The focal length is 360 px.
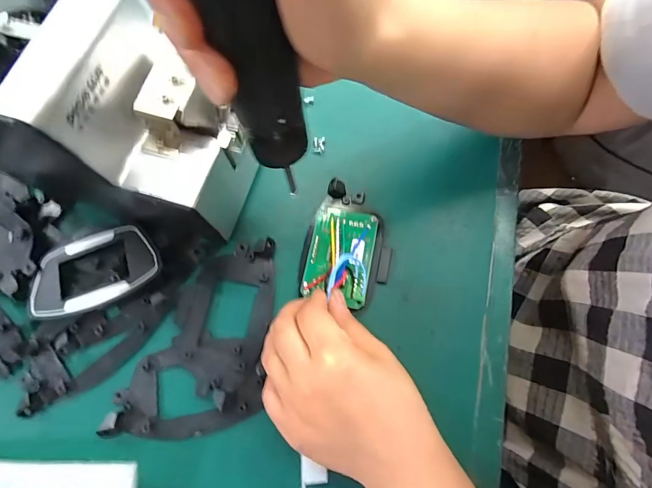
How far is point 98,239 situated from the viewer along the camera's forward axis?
29.6 centimetres

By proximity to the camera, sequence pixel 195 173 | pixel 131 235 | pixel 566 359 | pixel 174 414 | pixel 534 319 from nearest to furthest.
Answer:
pixel 195 173, pixel 174 414, pixel 131 235, pixel 566 359, pixel 534 319

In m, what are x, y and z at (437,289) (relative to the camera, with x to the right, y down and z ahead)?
(0.088, 0.036, 0.287)

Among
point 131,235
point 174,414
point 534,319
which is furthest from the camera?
point 534,319

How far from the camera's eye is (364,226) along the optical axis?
11.66 inches

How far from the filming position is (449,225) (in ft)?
0.984

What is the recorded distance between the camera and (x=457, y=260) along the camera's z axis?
29.2 cm

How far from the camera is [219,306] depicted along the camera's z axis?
286mm

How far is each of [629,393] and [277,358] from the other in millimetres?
237

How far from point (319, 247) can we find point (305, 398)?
0.390ft

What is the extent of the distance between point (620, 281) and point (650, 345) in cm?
4.9

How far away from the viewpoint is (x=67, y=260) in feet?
0.966

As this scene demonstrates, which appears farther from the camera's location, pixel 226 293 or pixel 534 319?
pixel 534 319

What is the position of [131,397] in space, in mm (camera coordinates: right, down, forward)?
(-142, 112, 268)

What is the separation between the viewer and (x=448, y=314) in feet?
0.922

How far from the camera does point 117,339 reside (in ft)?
0.926

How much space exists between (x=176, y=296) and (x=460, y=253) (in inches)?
8.98

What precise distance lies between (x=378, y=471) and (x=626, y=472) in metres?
0.188

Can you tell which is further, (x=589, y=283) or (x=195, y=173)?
(x=589, y=283)

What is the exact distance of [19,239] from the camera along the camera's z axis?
0.293 metres

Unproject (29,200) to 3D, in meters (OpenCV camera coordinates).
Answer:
(-0.247, -0.036, 0.305)

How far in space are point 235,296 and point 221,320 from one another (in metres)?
0.021
